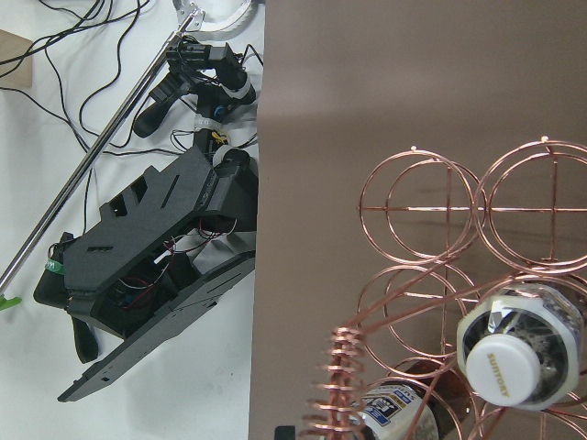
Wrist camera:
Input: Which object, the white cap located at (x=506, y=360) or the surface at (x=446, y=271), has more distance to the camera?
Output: The surface at (x=446, y=271)
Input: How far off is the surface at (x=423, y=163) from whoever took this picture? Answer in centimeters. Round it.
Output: Approximately 45 centimeters
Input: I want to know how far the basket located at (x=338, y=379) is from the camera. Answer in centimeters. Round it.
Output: Approximately 28 centimeters
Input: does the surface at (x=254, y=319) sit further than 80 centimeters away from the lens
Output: No
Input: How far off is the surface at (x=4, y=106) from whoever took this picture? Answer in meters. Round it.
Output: Approximately 0.87 meters
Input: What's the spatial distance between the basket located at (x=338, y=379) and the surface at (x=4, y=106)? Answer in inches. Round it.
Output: Approximately 36 inches
